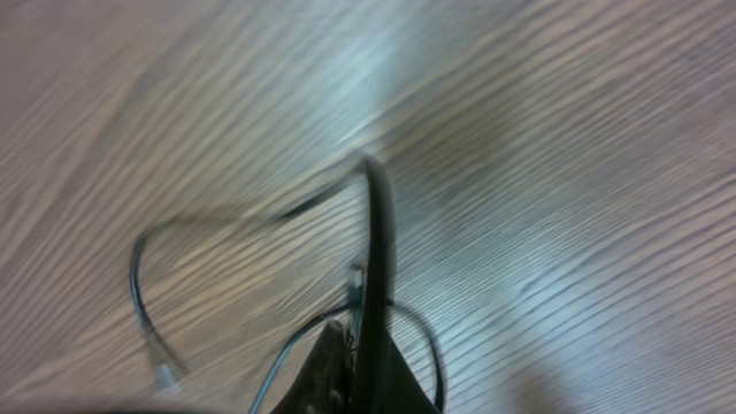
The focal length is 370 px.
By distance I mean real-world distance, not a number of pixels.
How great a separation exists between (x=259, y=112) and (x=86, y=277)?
0.212 metres

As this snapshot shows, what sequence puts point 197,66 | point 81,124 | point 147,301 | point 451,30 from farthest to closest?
1. point 147,301
2. point 81,124
3. point 197,66
4. point 451,30

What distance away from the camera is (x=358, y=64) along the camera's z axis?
0.797 ft

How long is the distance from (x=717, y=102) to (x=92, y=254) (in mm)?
461

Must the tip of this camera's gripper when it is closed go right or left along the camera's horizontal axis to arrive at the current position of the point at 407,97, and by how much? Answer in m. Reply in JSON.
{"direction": "right", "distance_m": 0.028}

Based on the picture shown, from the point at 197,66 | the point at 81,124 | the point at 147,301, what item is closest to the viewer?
the point at 197,66

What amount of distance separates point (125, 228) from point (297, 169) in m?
0.151

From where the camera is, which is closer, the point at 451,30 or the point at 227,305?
the point at 451,30

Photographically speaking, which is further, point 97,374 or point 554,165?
point 97,374

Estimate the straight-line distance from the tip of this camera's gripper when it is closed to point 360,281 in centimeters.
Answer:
19.5

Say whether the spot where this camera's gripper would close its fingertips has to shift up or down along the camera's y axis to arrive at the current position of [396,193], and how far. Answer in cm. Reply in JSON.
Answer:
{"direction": "up", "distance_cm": 4.3}

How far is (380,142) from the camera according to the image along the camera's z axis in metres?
0.256

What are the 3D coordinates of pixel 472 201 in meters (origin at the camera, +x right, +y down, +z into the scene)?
(0.075, -0.002, 0.262)

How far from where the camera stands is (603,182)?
0.250 metres

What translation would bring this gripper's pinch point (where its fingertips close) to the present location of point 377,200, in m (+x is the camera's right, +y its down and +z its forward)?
(0.009, -0.038, 0.174)

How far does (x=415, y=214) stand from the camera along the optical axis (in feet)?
0.883

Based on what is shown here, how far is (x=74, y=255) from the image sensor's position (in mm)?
306

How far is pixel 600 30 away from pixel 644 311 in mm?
202

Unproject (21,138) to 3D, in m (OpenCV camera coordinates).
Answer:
(-0.260, -0.050, 0.280)

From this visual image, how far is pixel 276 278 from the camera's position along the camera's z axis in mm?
295

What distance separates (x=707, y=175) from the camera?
0.796 feet

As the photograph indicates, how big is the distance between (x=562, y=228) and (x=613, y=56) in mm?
114

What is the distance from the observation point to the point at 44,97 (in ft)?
0.882

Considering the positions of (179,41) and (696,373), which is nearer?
(179,41)

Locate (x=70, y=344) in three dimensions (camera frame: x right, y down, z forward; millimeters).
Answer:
(-267, 126, 335)

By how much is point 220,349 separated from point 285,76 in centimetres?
23.4

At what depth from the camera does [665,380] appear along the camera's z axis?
0.290 meters
